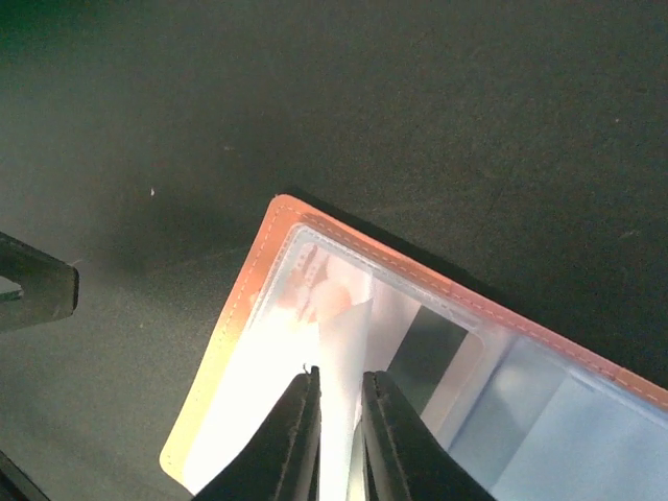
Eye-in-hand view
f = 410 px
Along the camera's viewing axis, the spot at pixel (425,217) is 0.11 m out.
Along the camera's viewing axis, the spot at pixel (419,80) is 0.11 m out.
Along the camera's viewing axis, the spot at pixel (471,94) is 0.11 m out.
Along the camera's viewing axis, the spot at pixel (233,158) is 0.14 m out.
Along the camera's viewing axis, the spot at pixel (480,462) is 0.10 m out.
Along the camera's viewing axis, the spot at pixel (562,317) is 0.10 m out.
